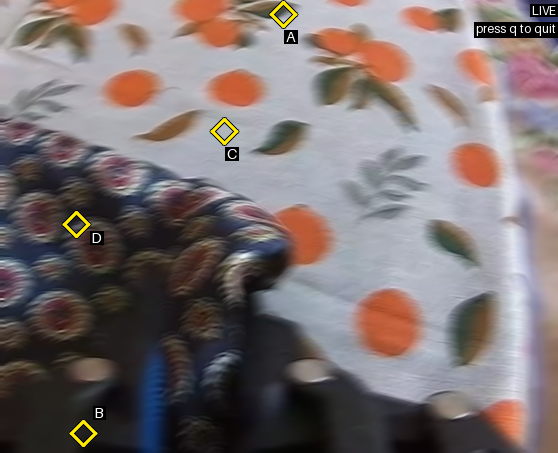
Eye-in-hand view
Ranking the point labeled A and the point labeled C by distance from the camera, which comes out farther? point labeled A
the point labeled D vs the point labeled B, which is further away point labeled D
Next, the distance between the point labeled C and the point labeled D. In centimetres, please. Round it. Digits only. 7
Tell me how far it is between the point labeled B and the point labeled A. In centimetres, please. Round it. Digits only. 21
